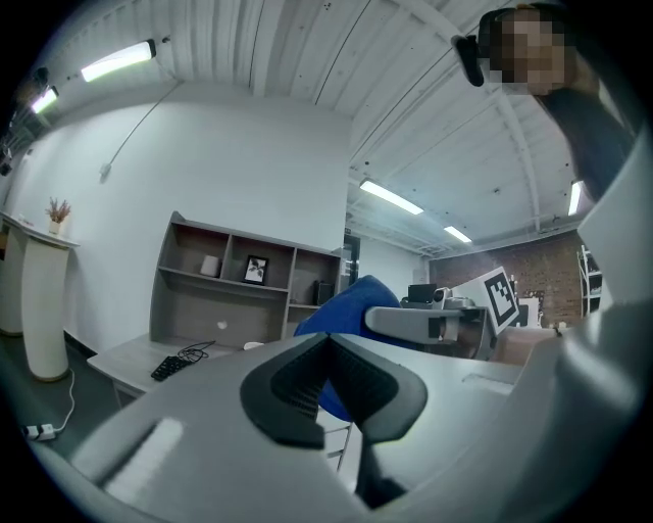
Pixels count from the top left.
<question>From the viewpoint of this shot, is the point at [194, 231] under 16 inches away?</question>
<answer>no</answer>
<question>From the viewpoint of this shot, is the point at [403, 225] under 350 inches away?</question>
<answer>yes</answer>
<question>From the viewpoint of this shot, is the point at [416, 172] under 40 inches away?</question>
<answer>no</answer>
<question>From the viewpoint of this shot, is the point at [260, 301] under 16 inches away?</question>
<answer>no</answer>
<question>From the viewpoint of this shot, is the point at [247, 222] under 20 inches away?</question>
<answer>no</answer>
